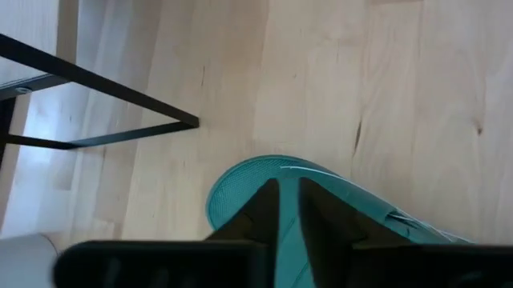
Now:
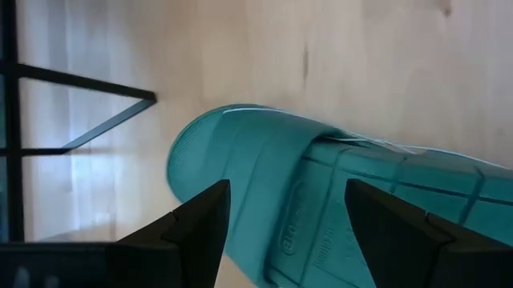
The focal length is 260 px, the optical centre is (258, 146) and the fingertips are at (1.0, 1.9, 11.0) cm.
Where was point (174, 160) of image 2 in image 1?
[218, 192]
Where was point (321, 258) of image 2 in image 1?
out of view
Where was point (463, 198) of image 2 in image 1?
out of view
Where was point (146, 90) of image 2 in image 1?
[192, 116]
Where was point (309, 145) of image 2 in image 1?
[383, 221]
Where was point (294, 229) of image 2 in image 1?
out of view
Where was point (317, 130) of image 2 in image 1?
[387, 210]
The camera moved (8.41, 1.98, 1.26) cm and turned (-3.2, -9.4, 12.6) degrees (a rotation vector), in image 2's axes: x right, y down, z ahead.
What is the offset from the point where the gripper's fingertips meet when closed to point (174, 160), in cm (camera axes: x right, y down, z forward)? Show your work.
Match in image 1: (218, 192)
Lens distortion: small
With the camera's turn undone = (218, 192) rotated by (3.2, 9.4, -12.6) degrees = (270, 180)
Disparity in x = 270 - 174 = 96 px
Pixels from centre = 270 - 258 = 12 px
Depth = (focal length × move right - pixels from centre × move ahead) / disparity = (260 × 8.41 - 12 × 1.26) / 96 = (2186.6 - 15.12) / 96 = 2171.48 / 96 = 22.6 cm
Right of the camera = (x - centre x) × depth / focal length = (174 - 258) × 22.6 / 260 = -7.3 cm
Down from the camera = (y - centre y) × depth / focal length = (160 - 146) × 22.6 / 260 = 1.2 cm
From the fingertips = (right, down, depth) - fingertips = (-7.3, 1.2, 22.6) - (1.0, 1.9, 11.0) = (-8.3, -0.7, 11.6) cm
Between the fingers? no
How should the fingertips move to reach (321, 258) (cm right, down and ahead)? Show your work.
Match in image 1: out of view, so can't triangulate
Estimated depth ≈ 13.8 cm
Right of the camera = (x - centre x) × depth / focal length = (321 - 258) × 13.8 / 260 = 3.3 cm
Down from the camera = (y - centre y) × depth / focal length = (258 - 146) × 13.8 / 260 = 5.9 cm
From the fingertips = (right, down, depth) - fingertips = (3.3, 5.9, 13.8) - (1.0, 1.9, 11.0) = (2.3, 4.0, 2.8) cm
Between the fingers? no
